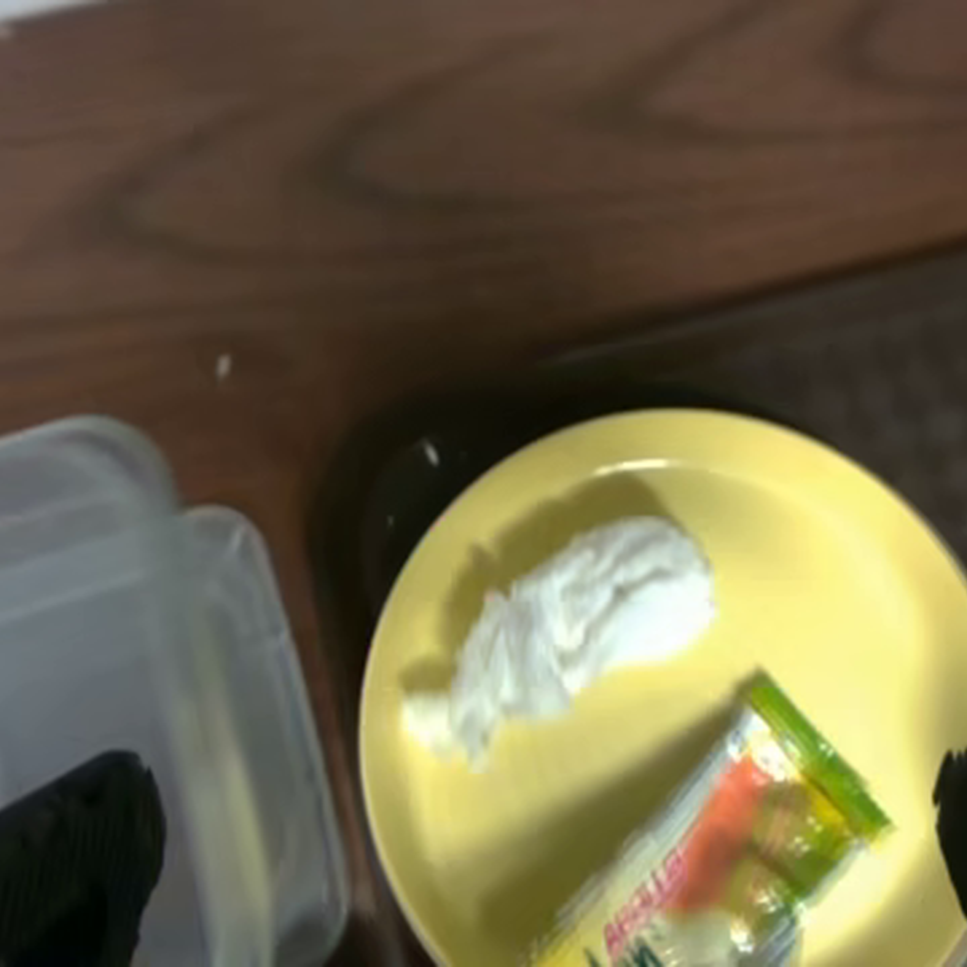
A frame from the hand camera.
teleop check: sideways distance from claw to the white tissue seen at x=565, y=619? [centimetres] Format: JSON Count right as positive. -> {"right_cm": 0.7}
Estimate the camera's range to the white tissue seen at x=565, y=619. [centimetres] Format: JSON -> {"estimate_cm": 24.9}
